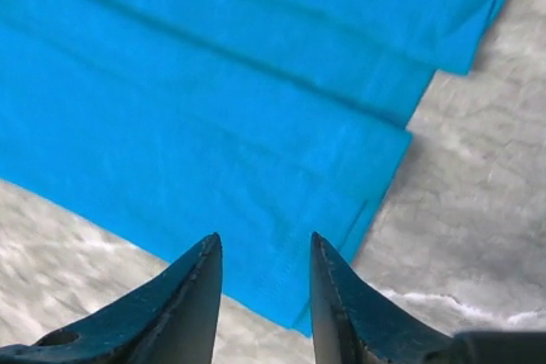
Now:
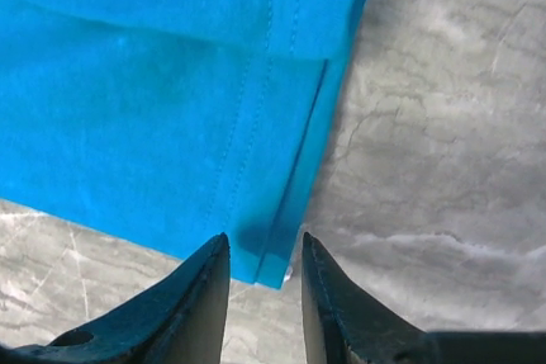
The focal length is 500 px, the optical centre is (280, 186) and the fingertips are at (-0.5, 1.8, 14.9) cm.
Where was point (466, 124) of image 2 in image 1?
[468, 216]
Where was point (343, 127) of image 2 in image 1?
[382, 208]
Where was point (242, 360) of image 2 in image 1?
out of view
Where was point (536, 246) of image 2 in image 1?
[515, 313]
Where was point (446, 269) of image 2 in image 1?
[447, 325]
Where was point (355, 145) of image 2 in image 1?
[388, 222]
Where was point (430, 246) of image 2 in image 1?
[435, 305]
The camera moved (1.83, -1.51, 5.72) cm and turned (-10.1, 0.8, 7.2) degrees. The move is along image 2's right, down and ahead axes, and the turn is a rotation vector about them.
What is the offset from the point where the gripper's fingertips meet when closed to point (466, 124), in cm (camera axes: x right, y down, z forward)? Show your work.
In image 1: (468, 216)
Lens distortion: small
Corrected for the turn = (468, 216) rotated by (10.1, -0.8, -7.2) degrees = (458, 104)
Disparity in y = 104 − 124 = -20 px
Pixels from centre = 104 − 186 = -82 px
Depth = (focal length × move down − pixels from centre × move ahead) / disparity = (500 × (-1.51) − (-82) × 5.72) / (-20) = (-755 − (-469.04)) / (-20) = -285.96 / (-20) = 14.3 cm
Right of the camera = (x − centre x) × depth / focal length = (466 − 280) × 14.3 / 500 = 5.3 cm
Down from the camera = (y − centre y) × depth / focal length = (124 − 186) × 14.3 / 500 = -1.8 cm
From the fingertips = (right, down, depth) − fingertips = (5.3, -1.8, 14.3) − (-0.5, 1.8, 14.9) = (5.8, -3.6, -0.6) cm
Would closing now pinch that exact spot? no
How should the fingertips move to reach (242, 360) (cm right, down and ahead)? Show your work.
In image 1: out of view, so can't triangulate
Depth ≈ 20.3 cm
Right of the camera = (x − centre x) × depth / focal length = (242 − 280) × 20.3 / 500 = -1.5 cm
Down from the camera = (y − centre y) × depth / focal length = (360 − 186) × 20.3 / 500 = 7.1 cm
From the fingertips = (right, down, depth) − fingertips = (-1.5, 7.1, 20.3) − (-0.5, 1.8, 14.9) = (-1.0, 5.3, 5.4) cm
Would closing now pinch that exact spot? no
